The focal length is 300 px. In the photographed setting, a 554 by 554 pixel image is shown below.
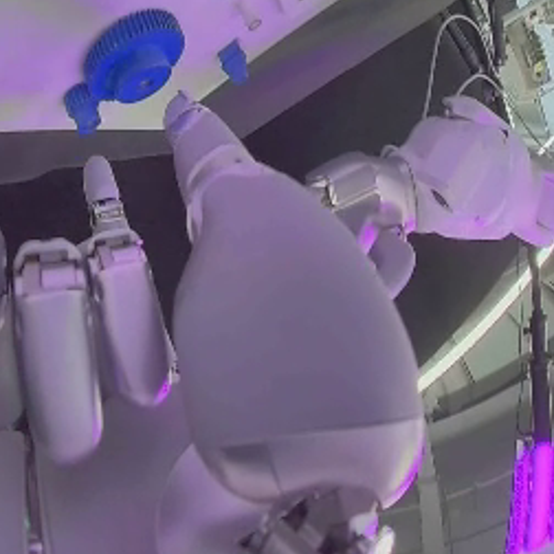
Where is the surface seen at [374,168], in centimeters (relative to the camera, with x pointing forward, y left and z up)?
(23.0, -8.0, 6.6)

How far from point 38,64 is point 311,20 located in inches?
9.64

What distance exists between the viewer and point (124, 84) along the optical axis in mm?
126

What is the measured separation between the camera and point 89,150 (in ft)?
0.758

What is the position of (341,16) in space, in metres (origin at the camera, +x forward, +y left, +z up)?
(0.274, -0.085, 0.218)

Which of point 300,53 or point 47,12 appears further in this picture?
point 300,53

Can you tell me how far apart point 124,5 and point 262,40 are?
158 mm

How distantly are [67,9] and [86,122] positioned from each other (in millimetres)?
65

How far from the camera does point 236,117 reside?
46.0 centimetres

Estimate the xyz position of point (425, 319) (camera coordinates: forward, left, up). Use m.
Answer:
(1.316, -0.677, -0.170)

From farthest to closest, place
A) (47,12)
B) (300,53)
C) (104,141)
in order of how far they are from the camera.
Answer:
1. (300,53)
2. (104,141)
3. (47,12)

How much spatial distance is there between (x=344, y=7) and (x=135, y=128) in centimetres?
24.0

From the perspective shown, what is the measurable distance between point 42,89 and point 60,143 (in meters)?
0.086

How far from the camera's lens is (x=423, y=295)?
128.0cm

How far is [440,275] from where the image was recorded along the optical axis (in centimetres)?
128.2

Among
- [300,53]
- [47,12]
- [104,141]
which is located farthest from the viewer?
[300,53]

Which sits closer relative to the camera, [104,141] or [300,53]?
[104,141]

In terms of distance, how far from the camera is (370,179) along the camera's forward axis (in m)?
0.230

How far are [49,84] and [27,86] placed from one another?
14 millimetres

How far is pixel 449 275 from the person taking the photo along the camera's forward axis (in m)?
1.295

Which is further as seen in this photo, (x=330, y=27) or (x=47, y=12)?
(x=330, y=27)

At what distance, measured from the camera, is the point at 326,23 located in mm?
273

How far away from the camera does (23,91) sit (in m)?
0.101
